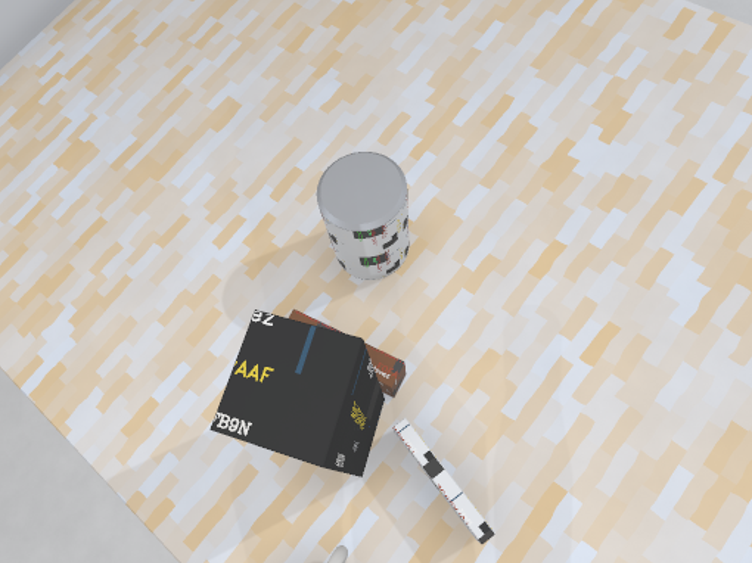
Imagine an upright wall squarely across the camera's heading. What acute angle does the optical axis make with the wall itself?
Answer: Roughly 23°.
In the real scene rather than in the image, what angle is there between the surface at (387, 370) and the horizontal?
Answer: Roughly 0°.
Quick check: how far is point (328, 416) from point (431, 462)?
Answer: Roughly 169mm.
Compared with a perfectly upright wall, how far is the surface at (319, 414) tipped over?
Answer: Roughly 90°.
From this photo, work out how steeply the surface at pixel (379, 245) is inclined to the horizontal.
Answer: Roughly 90°.
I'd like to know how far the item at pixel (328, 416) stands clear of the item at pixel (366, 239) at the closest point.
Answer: Roughly 106mm.
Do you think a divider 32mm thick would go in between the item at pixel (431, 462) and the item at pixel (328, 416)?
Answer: Nope.
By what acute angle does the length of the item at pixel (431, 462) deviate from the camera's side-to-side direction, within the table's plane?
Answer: Roughly 52°.
